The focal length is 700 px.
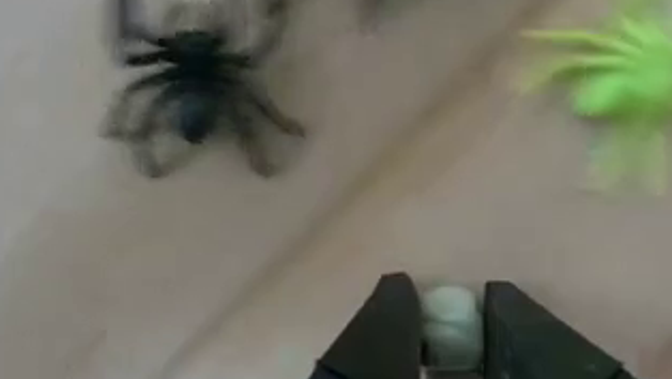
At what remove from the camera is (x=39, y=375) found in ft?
0.387

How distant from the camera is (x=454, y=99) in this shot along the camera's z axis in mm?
103

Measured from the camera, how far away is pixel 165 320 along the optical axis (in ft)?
0.375

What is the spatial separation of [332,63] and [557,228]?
0.043 meters

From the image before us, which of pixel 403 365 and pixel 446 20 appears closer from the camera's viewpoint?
pixel 403 365

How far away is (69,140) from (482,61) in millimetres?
63

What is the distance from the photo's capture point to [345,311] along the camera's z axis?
0.112 meters

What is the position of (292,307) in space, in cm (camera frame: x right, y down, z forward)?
(-0.7, 1.9, 11.3)

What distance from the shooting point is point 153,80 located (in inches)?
4.07

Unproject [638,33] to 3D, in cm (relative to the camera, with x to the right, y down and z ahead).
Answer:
(4.5, -2.3, 9.9)

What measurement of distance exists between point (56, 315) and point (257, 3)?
2.35 inches

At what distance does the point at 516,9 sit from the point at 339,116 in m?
0.031

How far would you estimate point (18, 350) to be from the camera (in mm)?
117

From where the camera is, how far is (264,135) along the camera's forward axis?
106mm

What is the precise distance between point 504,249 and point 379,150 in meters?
0.025

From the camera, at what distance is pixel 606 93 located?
101 mm

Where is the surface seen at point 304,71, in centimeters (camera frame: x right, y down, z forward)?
(-0.4, -1.7, 10.4)

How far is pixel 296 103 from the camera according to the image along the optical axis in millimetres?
105

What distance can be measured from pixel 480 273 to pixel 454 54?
3.5cm
